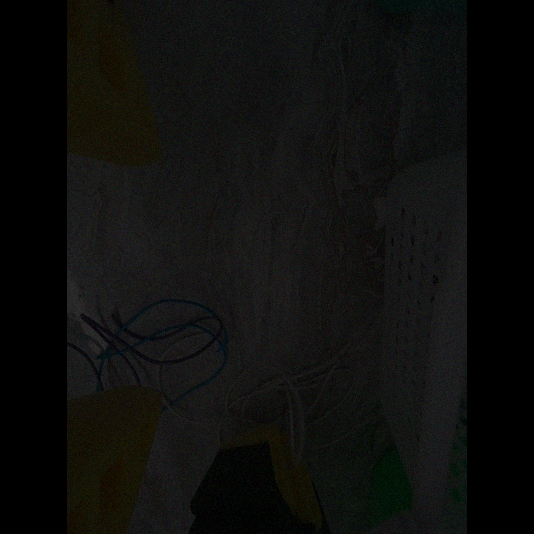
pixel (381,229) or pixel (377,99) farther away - pixel (381,229)
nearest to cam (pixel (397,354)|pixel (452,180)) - pixel (452,180)
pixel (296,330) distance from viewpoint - 230 mm
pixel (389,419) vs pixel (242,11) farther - pixel (389,419)
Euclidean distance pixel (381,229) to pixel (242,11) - 145 mm
